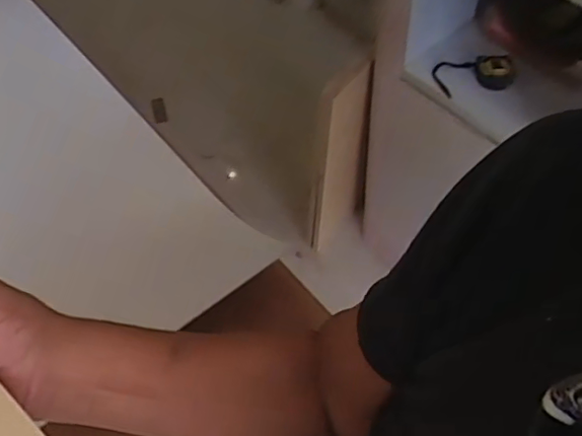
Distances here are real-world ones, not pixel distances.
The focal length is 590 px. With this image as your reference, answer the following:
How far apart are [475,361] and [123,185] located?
2.670 feet

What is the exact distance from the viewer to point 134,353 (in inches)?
14.99

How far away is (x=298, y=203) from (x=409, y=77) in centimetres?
105.1

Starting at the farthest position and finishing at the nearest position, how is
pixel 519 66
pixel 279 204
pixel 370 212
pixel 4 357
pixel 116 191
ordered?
pixel 279 204 > pixel 370 212 > pixel 519 66 > pixel 116 191 > pixel 4 357

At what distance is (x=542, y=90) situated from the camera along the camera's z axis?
113.1 centimetres

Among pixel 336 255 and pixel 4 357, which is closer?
pixel 4 357

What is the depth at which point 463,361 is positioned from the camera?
28.1 centimetres

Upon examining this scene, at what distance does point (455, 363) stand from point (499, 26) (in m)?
1.04

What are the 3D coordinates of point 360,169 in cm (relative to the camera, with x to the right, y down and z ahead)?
(19.2, -13.3, 162.4)

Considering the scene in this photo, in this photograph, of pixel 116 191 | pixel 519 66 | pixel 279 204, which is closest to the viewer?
pixel 116 191

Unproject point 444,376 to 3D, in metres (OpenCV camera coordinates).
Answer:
(0.076, 0.078, 0.290)

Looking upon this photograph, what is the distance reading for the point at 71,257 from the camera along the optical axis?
3.555 ft

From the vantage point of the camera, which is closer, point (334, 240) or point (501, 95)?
point (501, 95)

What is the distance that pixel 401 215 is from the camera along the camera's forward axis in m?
1.79

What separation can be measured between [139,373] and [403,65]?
104.3 cm

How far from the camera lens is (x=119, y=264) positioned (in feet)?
3.62

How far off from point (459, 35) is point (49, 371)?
118.5 cm

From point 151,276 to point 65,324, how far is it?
77.9cm

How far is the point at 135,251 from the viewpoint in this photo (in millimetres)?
1086

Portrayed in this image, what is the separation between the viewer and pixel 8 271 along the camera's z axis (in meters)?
1.07

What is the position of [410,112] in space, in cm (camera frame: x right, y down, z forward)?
(28.2, -25.1, 139.1)

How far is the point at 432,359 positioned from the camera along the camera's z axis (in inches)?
11.80

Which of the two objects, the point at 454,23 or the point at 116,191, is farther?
the point at 454,23
